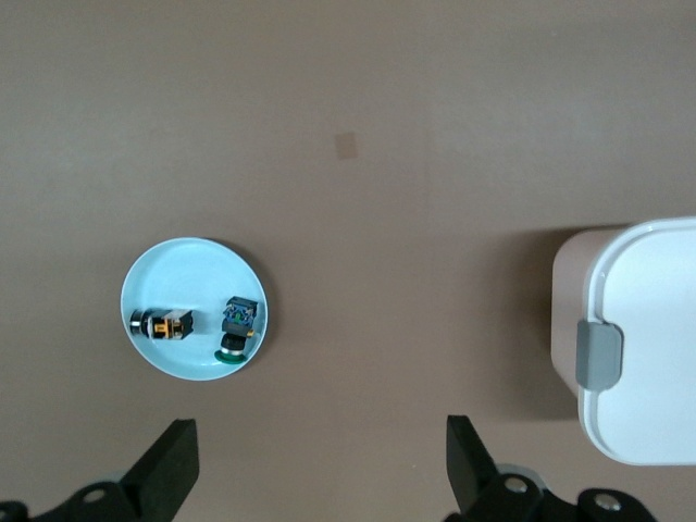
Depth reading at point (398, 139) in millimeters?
499 mm
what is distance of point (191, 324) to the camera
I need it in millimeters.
542 mm
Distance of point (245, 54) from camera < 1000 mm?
yes
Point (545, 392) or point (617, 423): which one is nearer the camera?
point (617, 423)
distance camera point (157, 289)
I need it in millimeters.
539 mm
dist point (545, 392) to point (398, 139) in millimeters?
377 mm
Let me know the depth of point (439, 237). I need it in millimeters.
519 mm
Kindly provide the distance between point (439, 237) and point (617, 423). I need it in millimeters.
263 mm
